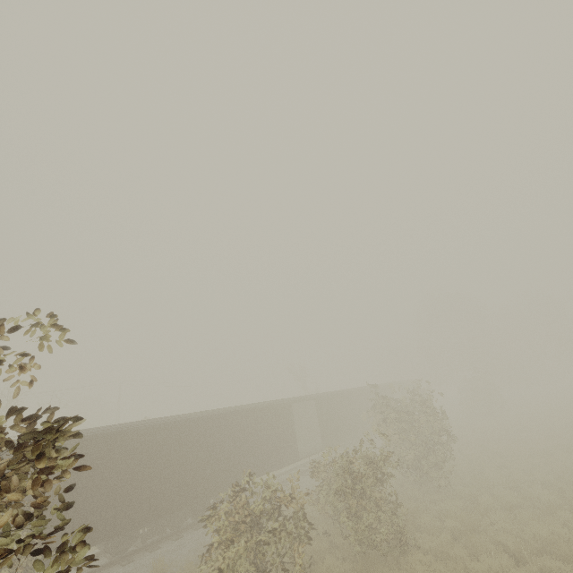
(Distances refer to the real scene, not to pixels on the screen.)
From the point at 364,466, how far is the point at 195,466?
27.8 ft

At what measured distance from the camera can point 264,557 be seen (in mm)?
7555

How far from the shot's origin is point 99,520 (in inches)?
417

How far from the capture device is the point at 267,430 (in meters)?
17.7

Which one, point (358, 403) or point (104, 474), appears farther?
point (358, 403)

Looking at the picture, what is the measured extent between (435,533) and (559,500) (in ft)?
17.0

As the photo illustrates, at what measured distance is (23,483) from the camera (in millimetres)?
2293

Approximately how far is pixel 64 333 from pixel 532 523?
1462 cm

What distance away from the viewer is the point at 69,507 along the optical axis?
266cm

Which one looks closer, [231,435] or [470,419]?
[231,435]

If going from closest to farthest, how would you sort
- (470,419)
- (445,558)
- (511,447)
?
(445,558)
(511,447)
(470,419)

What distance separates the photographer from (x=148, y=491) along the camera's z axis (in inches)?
474

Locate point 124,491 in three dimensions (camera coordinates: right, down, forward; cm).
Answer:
(-645, 820, 1144)

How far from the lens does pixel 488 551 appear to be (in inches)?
345

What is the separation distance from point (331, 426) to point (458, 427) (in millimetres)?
15435

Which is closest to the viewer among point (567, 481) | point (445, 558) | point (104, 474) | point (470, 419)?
point (445, 558)

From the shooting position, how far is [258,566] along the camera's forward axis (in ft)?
23.5

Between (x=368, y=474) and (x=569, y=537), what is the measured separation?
254 inches
